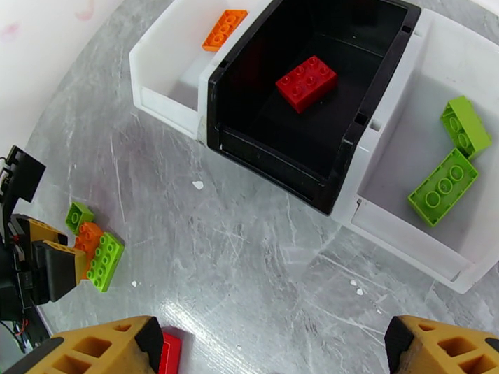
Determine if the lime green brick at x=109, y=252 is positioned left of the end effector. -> Yes
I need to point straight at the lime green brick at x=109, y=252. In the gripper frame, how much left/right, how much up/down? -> Left by 17.7 cm, then down by 10.3 cm
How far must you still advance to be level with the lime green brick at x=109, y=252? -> 15.8 cm
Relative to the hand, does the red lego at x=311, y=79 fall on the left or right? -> Right
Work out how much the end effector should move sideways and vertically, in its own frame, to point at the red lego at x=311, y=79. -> Right by 3.4 cm, then up by 5.8 cm
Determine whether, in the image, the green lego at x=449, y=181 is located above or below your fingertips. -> Above
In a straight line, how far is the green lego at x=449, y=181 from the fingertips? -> 18.8 cm
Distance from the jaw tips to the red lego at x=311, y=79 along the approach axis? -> 20.7 cm
